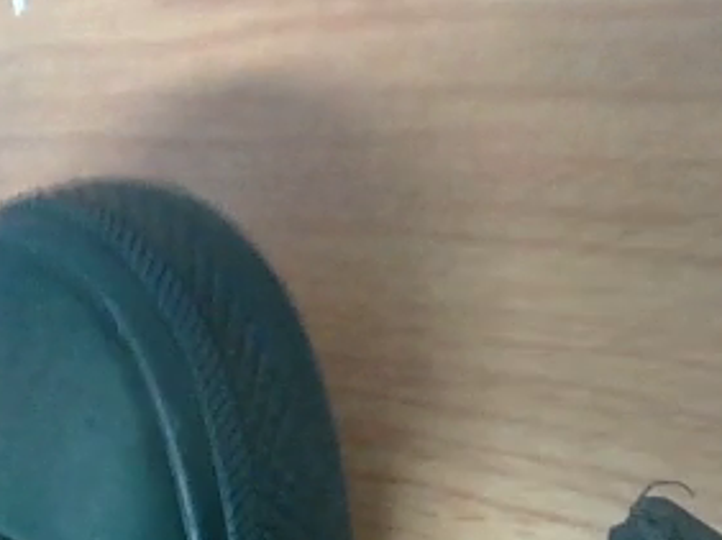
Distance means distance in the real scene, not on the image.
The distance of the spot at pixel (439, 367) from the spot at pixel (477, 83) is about 0.044 meters.
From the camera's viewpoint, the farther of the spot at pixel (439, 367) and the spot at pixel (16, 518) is the spot at pixel (439, 367).
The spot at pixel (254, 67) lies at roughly 0.180 meters from the camera.
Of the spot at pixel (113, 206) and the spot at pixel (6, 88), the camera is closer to the spot at pixel (113, 206).
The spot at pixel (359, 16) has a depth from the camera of 0.170 meters.
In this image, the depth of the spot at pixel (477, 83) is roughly 0.158 meters.
